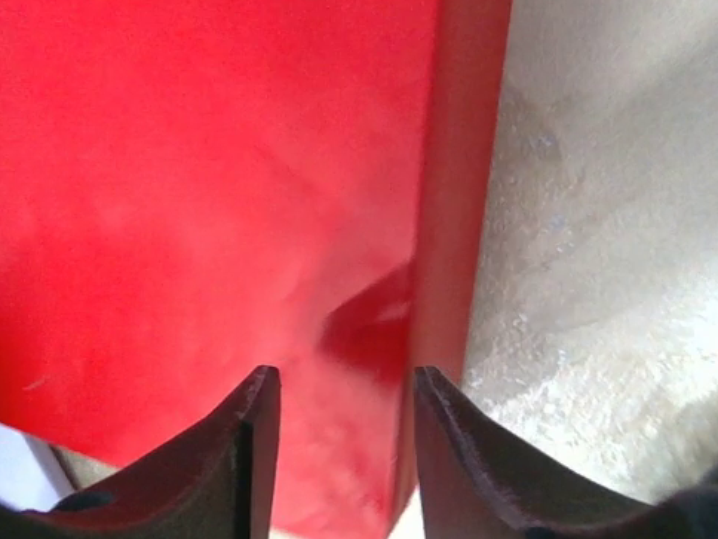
- I'd like to know the distance between the spot at <349, 233> and the spot at <530, 34>. (Unit: centimetres)
- ~8.8cm
- how far the spot at <209, 474> from the spot at <144, 417>
(Unit: centimetres)
- ~11.2cm
- What depth does the camera see the spot at <530, 34> at? (Unit: centimetres)
- ~18.5cm
